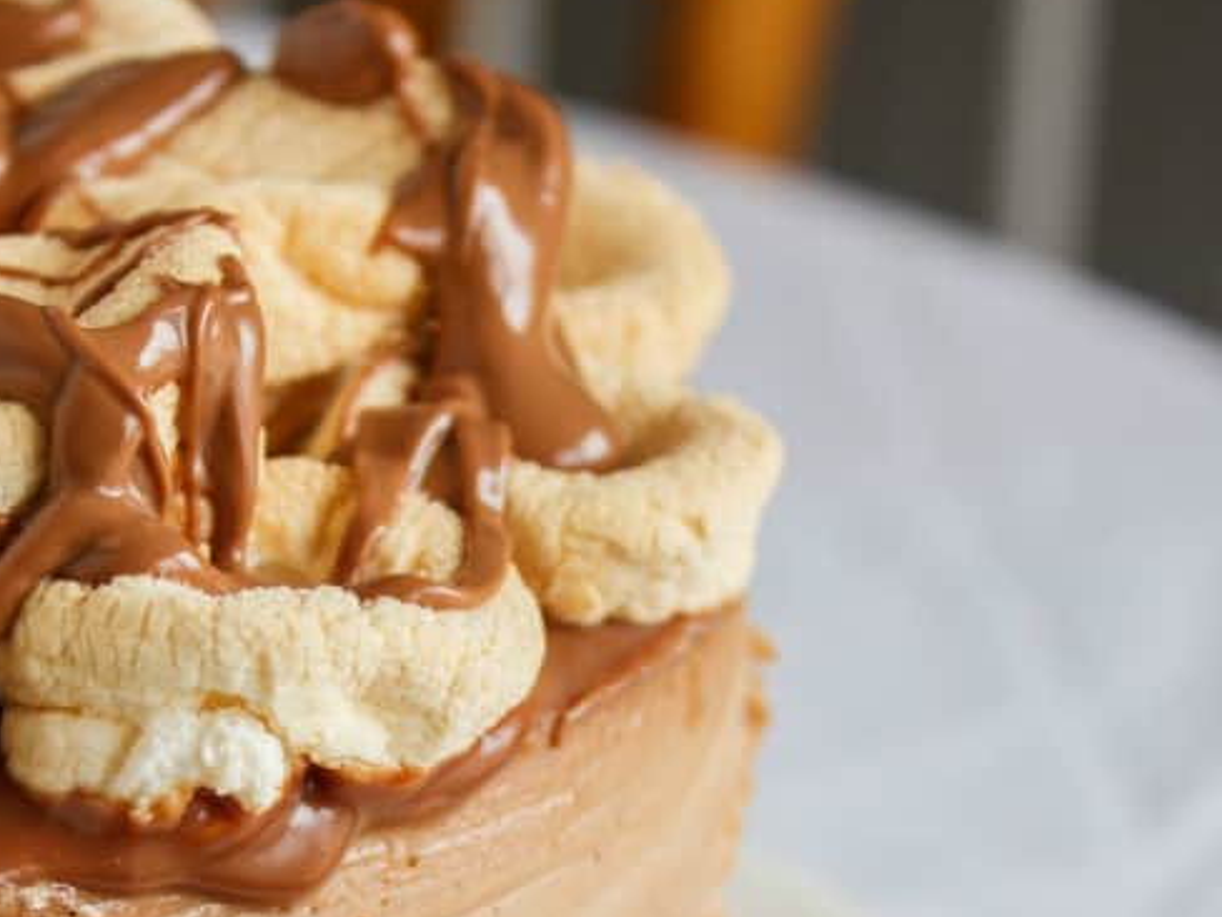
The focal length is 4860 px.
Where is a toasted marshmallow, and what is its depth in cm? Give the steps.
Pixel: (261, 665)
Edges: (6, 715), (537, 615)
Size in pixels = √((537 - 6)² + (715 - 615)²) = 540 px
Physical size ≈ 4.0 cm
Distance = focal length · physical size / size in pixels = 4860 · 4.0 / 540 = 36.0 cm
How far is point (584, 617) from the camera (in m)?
0.385
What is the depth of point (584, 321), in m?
0.405
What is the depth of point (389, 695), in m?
0.363
